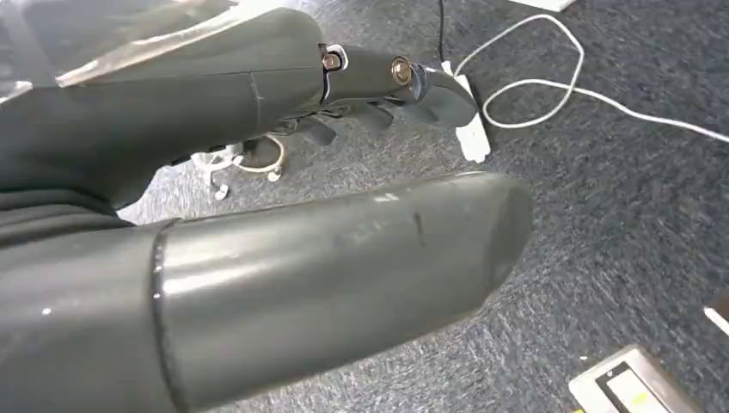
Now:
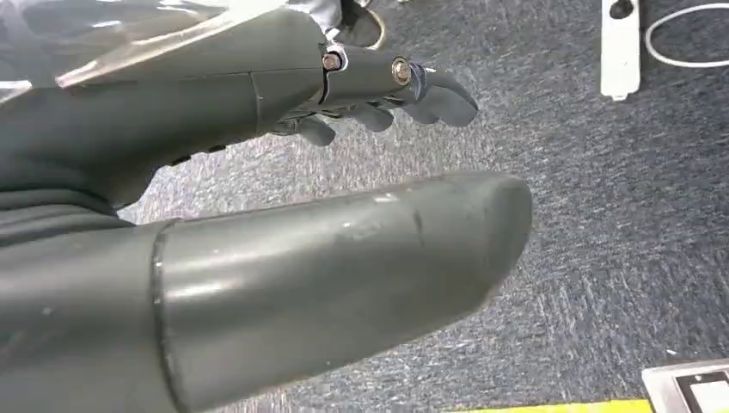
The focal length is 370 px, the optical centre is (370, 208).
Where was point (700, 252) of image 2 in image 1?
[575, 265]
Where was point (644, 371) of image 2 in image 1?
[570, 383]
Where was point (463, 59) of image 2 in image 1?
[355, 157]
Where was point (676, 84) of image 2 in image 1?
[515, 141]
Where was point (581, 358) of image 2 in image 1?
[519, 390]
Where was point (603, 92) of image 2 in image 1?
[467, 158]
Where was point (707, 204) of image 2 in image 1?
[566, 226]
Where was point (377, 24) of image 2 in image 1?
[277, 144]
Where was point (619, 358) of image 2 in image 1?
[547, 378]
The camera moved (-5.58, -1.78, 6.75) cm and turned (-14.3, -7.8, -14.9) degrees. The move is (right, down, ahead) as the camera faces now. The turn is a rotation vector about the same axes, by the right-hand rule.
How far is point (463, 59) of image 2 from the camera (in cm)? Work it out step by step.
Same point in image 1: (355, 157)
Lens distortion: small
With the camera's turn undone = (355, 157) rotated by (14.3, 7.8, 14.9) degrees = (433, 62)
Disparity in x = 433 − 463 = -30 px
Pixels from centre = 433 − 370 = 63 px
Depth = (focal length × move right − pixels from centre × move ahead) / disparity = (370 × (-5.58) − 63 × 6.75) / (-30) = (-2064.6 − 425.25) / (-30) = -2489.85 / (-30) = 83.0 cm
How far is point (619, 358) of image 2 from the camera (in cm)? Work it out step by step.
Same point in image 1: (547, 378)
Lens distortion: small
With the camera's turn undone = (547, 378) rotated by (14.3, 7.8, 14.9) degrees = (554, 328)
Disparity in x = 554 − 619 = -65 px
Pixels from centre = 554 − 370 = 184 px
Depth = (focal length × move right − pixels from centre × move ahead) / disparity = (370 × (-5.58) − 184 × 6.75) / (-65) = (-2064.6 − 1242) / (-65) = -3306.6 / (-65) = 50.9 cm
